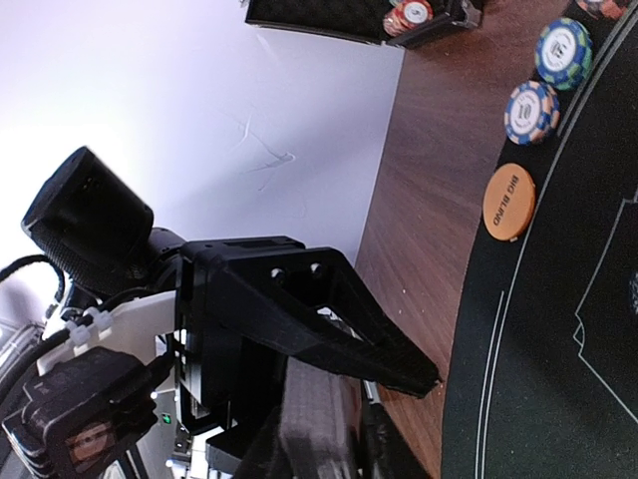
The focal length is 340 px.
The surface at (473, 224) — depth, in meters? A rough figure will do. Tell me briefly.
From the viewpoint of this photo, the surface at (473, 224) is 0.24 meters away.
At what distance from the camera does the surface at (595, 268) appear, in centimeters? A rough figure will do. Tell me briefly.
The camera is separated from the surface at (595, 268) by 12 centimeters.
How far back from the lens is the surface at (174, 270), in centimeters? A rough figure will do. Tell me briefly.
The estimated depth of the surface at (174, 270) from the camera is 16 centimeters.
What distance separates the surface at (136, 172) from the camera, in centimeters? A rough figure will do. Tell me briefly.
The camera sees the surface at (136, 172) at a depth of 51 centimeters.
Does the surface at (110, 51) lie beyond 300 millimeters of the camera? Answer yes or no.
yes
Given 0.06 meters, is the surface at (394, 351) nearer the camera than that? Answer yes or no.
no
